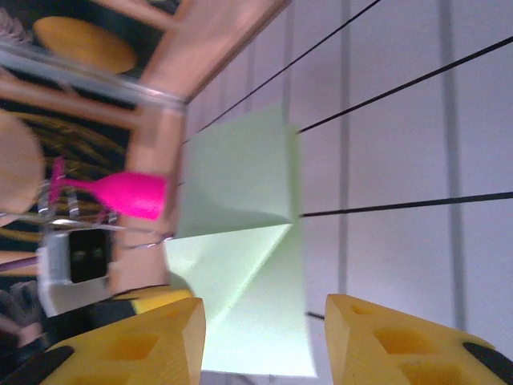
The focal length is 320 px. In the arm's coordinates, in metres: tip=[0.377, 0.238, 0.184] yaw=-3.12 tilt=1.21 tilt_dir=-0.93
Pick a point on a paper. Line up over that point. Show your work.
Paper: pixel (244, 200)
Spot straight below the gripper: right of the image
Error right in the image ≈ -0.097 m
Error up in the image ≈ 0.079 m
Image right, in the arm's axes = (cos(yaw), sin(yaw)) = (cos(-3.12), sin(-3.12)) = (-1.000, -0.022)
Image up, in the arm's axes = (-sin(yaw), cos(yaw)) = (0.022, -1.000)
Move = error right * image right + error up * image up = -0.097 * (-1.000, -0.022) + 0.079 * (0.022, -1.000) = (0.099, -0.077) m
Goal = tip + move = (0.377, 0.238) + (0.099, -0.077) = (0.476, 0.161) m
Length of the move = sqrt(0.099^2 + (-0.077)^2) = 0.125 m
Lined up already (within 0.02 m)? 0.125 >= 0.02, so no
